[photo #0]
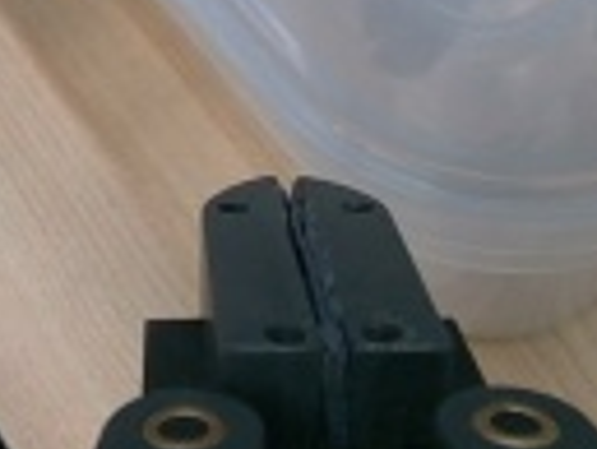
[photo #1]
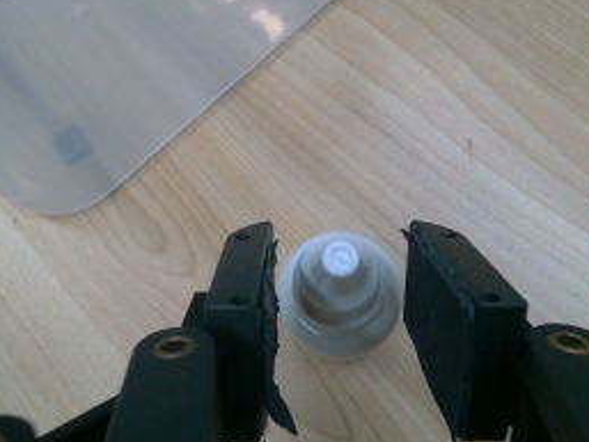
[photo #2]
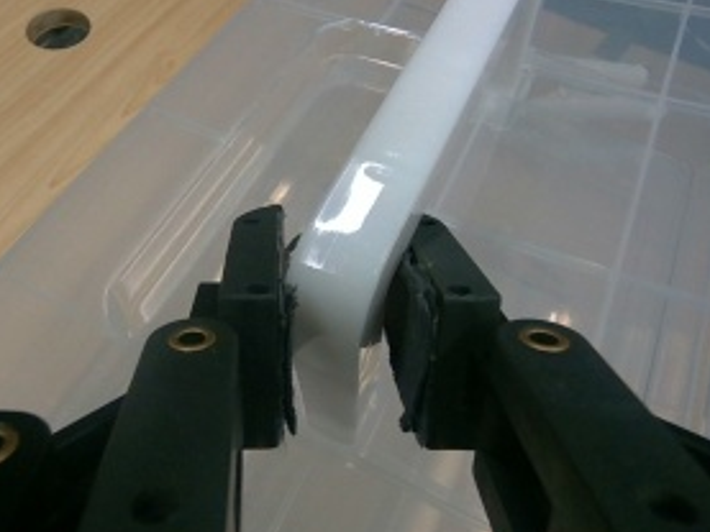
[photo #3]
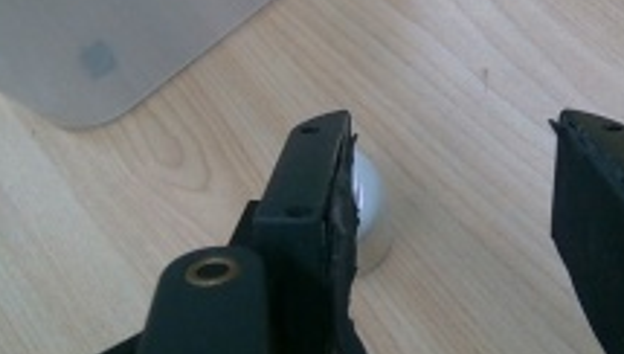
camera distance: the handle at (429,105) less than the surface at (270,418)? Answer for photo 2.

no

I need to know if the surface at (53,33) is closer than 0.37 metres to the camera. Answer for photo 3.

yes

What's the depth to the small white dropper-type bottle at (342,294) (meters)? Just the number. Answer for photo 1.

0.109

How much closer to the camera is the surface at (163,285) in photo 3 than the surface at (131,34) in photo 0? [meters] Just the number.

0.174

